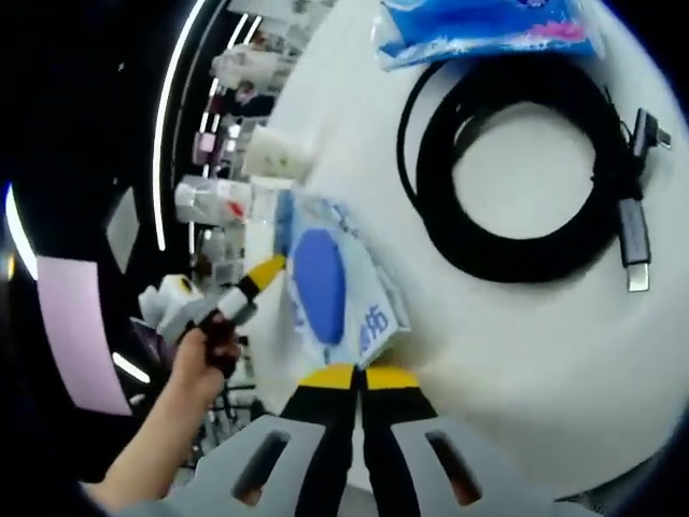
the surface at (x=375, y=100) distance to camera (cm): 16.0
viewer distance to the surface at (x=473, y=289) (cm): 8.8
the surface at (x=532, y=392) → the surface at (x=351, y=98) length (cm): 27.3
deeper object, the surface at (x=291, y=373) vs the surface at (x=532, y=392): surface at (x=291, y=373)
